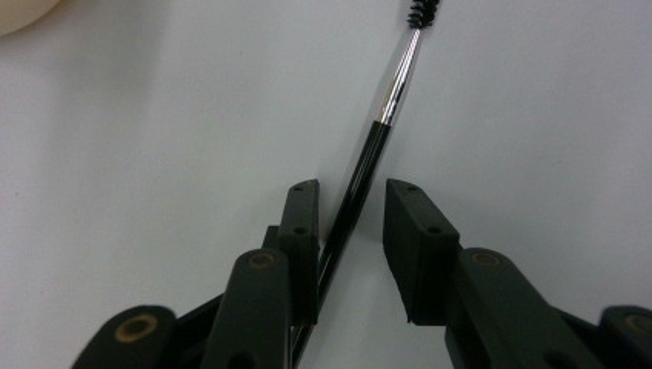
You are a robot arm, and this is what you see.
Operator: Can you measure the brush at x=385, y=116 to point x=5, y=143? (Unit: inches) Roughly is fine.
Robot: 5 in
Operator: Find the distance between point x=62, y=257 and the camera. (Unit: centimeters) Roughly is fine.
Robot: 13 cm
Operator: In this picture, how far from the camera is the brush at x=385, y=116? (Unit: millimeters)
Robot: 109 mm
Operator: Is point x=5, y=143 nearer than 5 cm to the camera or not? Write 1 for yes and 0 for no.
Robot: 0
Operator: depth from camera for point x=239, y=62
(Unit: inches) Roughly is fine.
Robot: 4 in
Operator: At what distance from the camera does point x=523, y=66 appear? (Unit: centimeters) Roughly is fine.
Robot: 10 cm
